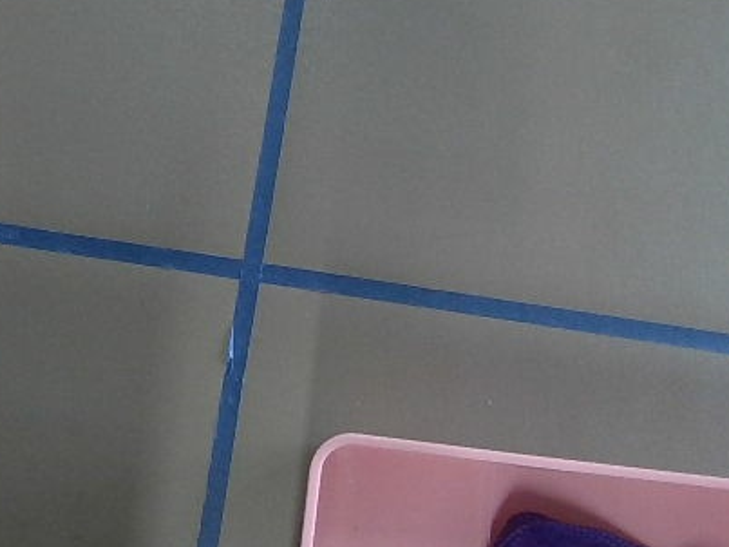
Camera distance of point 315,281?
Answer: 41.7 cm
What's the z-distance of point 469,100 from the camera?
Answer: 43.9 cm
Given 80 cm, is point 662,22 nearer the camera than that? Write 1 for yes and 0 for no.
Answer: 1
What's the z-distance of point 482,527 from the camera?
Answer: 41.2 cm
